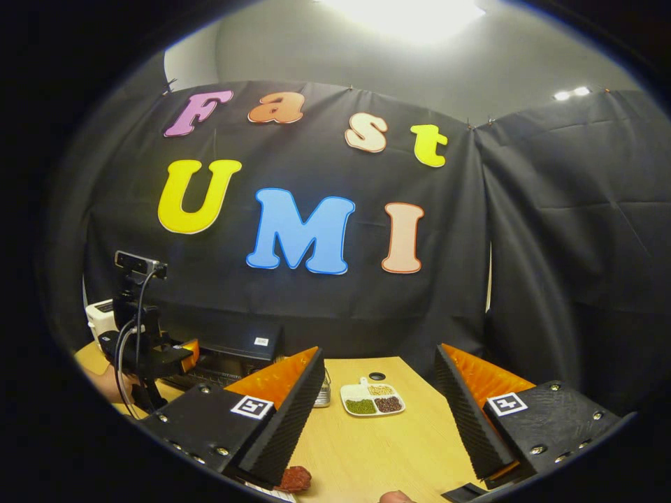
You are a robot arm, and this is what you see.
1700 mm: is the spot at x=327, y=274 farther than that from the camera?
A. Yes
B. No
B
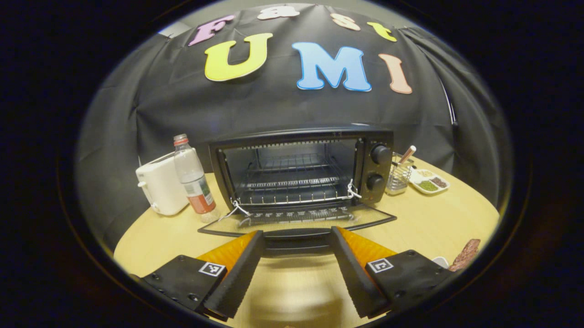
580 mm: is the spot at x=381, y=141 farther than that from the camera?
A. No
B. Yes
A
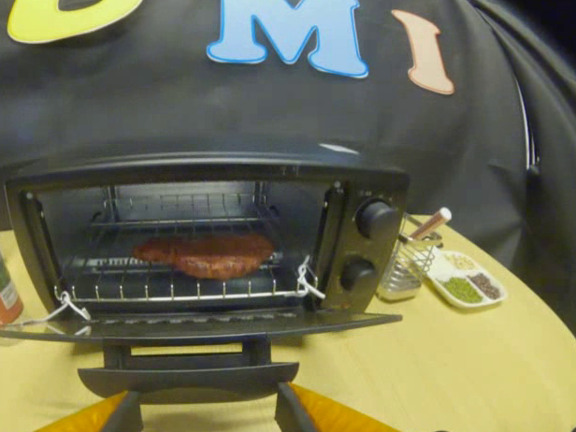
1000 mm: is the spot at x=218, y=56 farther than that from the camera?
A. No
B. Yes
A
